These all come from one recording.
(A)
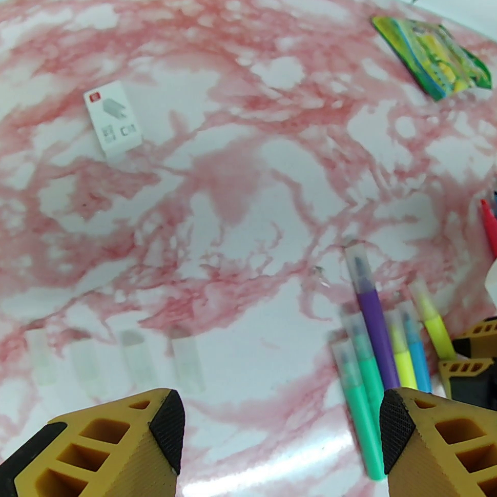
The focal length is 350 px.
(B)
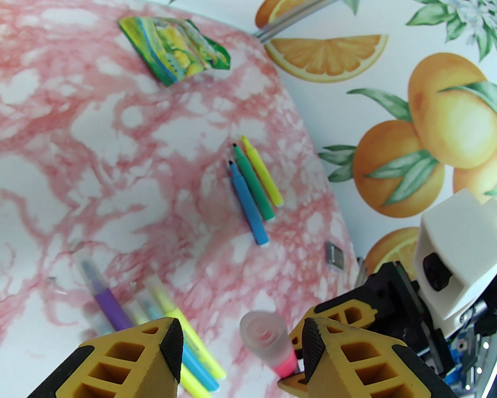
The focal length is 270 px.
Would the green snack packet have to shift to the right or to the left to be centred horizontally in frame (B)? Right
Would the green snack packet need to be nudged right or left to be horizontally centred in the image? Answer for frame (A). Left
